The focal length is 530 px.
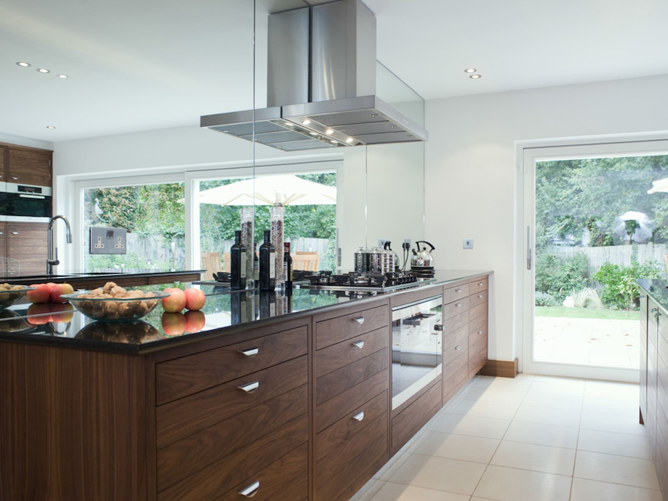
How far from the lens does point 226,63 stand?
235cm

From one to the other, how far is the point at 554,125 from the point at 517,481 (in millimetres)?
2965

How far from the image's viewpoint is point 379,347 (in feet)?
7.60

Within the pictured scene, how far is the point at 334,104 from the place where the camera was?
8.56 ft

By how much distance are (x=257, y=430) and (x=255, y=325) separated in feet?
0.95

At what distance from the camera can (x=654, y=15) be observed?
299 cm

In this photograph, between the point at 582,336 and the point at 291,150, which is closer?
the point at 291,150

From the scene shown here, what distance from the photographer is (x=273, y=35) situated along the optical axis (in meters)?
2.92

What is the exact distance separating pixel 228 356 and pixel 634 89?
407 cm

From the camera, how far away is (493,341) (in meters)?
4.56

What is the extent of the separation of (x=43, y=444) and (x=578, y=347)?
14.0 feet

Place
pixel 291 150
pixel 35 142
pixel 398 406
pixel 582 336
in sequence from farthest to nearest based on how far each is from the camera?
pixel 582 336 > pixel 291 150 > pixel 398 406 > pixel 35 142

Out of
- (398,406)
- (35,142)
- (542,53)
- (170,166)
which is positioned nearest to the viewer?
(35,142)

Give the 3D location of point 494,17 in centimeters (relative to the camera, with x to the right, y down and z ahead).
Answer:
(91, -133, 301)

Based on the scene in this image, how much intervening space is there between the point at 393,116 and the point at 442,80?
1620mm

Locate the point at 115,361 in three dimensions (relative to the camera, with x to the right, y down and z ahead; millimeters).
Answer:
(-455, 232, 1115)

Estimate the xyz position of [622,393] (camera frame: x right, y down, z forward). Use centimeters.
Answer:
(218, 108, 398)

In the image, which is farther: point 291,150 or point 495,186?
point 495,186

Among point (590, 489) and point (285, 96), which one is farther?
point (285, 96)

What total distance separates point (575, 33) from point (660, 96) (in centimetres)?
128

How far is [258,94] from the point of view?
2674mm

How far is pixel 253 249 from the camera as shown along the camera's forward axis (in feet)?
8.16

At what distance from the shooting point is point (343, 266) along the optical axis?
3997 millimetres
